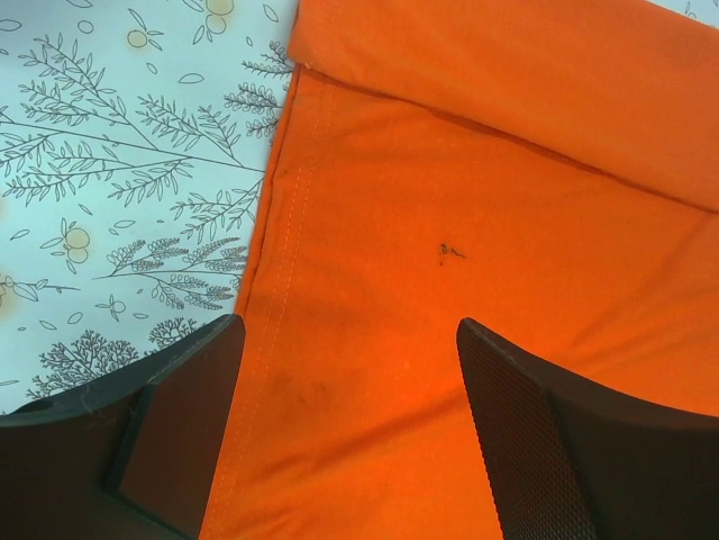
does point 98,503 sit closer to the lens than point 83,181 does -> yes
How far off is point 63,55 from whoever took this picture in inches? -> 7.8 in
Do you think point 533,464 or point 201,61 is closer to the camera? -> point 533,464
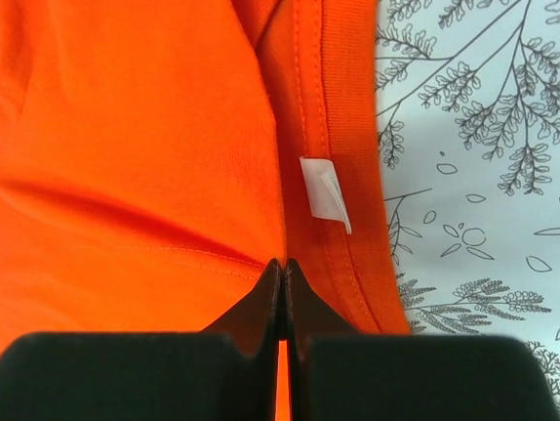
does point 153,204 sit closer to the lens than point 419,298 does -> no
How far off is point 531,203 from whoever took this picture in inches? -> 5.2 in
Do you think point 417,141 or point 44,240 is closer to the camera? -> point 417,141
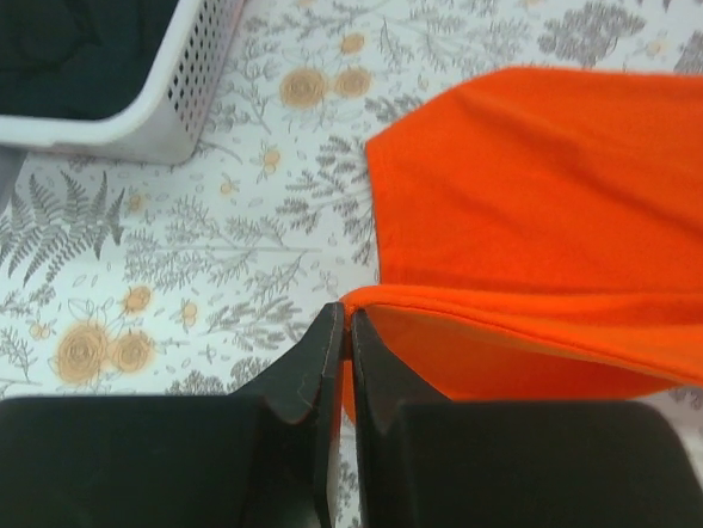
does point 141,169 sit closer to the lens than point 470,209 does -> no
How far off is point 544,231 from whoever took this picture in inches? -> 12.0 in
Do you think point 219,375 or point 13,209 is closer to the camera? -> point 219,375
